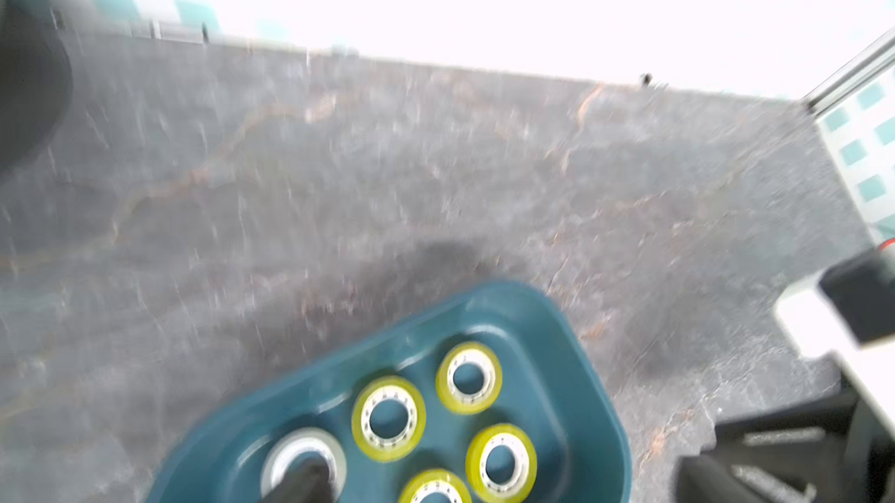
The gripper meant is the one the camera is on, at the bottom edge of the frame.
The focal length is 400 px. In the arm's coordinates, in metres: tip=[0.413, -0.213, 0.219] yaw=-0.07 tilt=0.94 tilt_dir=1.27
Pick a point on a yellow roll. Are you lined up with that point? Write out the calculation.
Yellow roll: at (386, 389)
Going straight down, the gripper lands at: (407, 466)
Offset right in the image ≈ -0.020 m
Offset up in the image ≈ 0.045 m
Image right, in the arm's axes = (cos(yaw), sin(yaw)) = (cos(-0.07), sin(-0.07)) = (0.998, -0.070)
Image up, in the arm's axes = (-sin(yaw), cos(yaw)) = (0.070, 0.998)
Move = offset right × image right + offset up × image up = -0.020 × (0.998, -0.070) + 0.045 × (0.070, 0.998) = (-0.017, 0.046) m
Goal = tip + move = (0.413, -0.213) + (-0.017, 0.046) = (0.396, -0.167) m
Distance to move = √((-0.017)² + 0.046²) = 0.049 m
Lined up (within 0.02 m)? 0.049 ≥ 0.02, so no
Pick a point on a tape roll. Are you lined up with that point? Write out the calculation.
Tape roll: at (505, 495)
Going straight down, the gripper lands at: (407, 466)
Offset right in the image ≈ 0.065 m
Offset up in the image ≈ -0.017 m
Image right, in the arm's axes = (cos(yaw), sin(yaw)) = (cos(-0.07), sin(-0.07)) = (0.998, -0.070)
Image up, in the arm's axes = (-sin(yaw), cos(yaw)) = (0.070, 0.998)
Move = offset right × image right + offset up × image up = 0.065 × (0.998, -0.070) + (-0.017) × (0.070, 0.998) = (0.064, -0.022) m
Goal = tip + move = (0.413, -0.213) + (0.064, -0.022) = (0.477, -0.235) m
Distance to move = √(0.064² + (-0.022)²) = 0.068 m
Lined up (within 0.02 m)? 0.068 ≥ 0.02, so no
